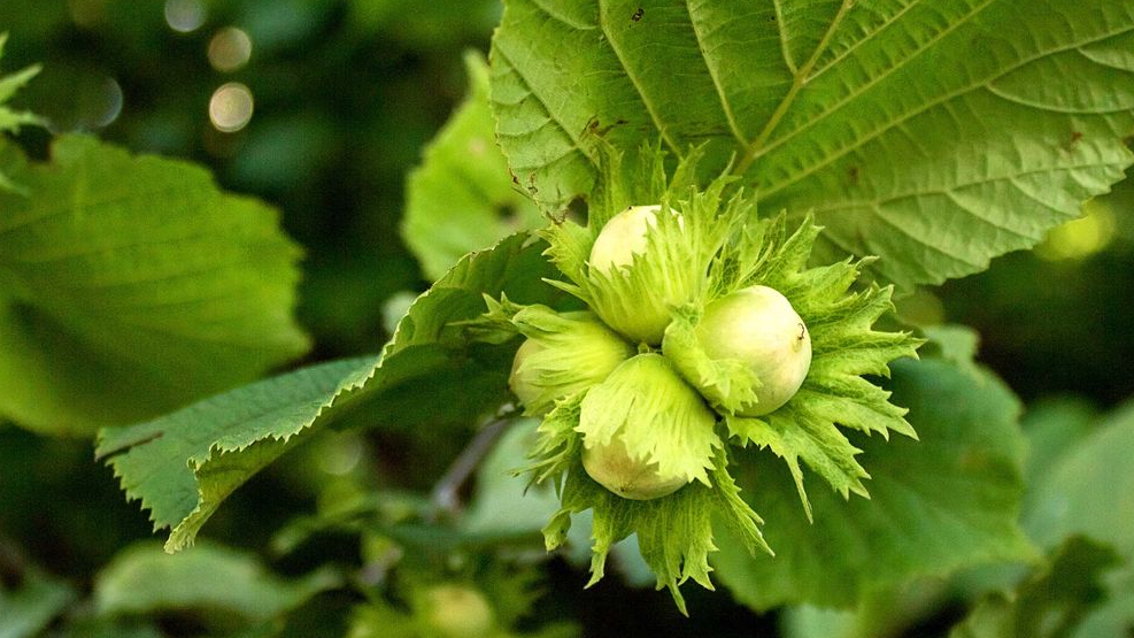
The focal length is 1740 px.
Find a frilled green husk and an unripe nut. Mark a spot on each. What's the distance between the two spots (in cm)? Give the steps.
Frilled green husk: pixel (675, 407), depth ≈ 21.5 cm
Unripe nut: pixel (758, 344), depth ≈ 21.2 cm
Gap in the image plane ≈ 1.3 cm
Depth gap = 21.5 - 21.2 = 0.3 cm
Distance = sqrt(gap in the image plane^2 + depth gap^2) = sqrt(1.3^2 + 0.3^2) = 1.3 cm
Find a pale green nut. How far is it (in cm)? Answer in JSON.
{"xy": [642, 278], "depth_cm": 21.8}
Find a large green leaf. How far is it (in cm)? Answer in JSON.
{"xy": [331, 398], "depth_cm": 21.3}
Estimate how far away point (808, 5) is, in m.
0.232
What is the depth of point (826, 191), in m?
0.253
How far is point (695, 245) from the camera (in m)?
0.222
